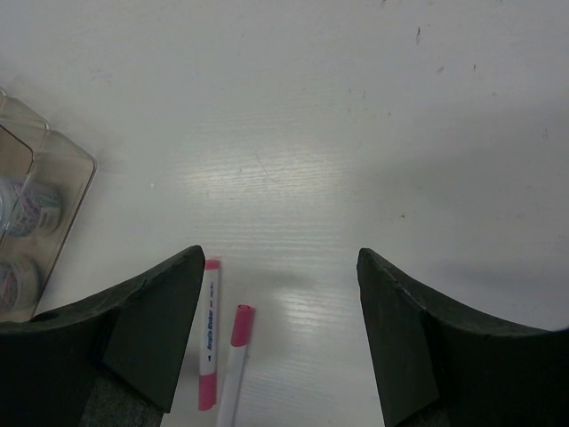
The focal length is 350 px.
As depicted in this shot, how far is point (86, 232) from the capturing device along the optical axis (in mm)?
338

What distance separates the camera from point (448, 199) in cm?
22.7

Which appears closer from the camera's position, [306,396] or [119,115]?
[306,396]

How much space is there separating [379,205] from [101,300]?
7.49 inches

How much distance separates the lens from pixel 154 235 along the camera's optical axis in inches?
12.19

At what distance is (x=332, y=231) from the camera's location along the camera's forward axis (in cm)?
25.3

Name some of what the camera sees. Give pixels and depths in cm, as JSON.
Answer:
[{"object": "pens", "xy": [211, 338], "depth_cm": 28.6}]

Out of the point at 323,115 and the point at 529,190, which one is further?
the point at 323,115

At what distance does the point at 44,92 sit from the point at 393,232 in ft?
1.229

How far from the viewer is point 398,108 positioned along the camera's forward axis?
9.34 inches

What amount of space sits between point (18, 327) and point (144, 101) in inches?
11.32

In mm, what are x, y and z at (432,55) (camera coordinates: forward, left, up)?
(230, -93, 103)

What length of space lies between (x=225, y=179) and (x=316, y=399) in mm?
183

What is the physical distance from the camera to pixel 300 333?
262mm

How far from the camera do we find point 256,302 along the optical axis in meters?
0.274

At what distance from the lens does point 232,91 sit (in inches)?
11.10

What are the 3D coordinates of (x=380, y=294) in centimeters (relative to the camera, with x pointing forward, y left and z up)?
(10.8, -2.8, -2.5)

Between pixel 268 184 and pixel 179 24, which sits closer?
pixel 268 184
